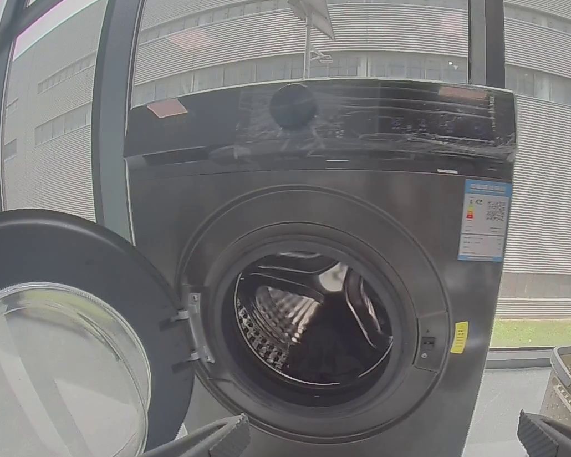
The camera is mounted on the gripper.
- i need the depth for point <498, 50>
(A) 45.7 in
(B) 79.2 in
(C) 26.4 in
- C
- Point <358, 113> and point <515, 333>: which of them is farther from the lens?
(A) point <358, 113>
(B) point <515, 333>
- B
- I'd like the distance from the camera to point <311, 349>.
(A) 21.7 in
(B) 38.4 in
- A
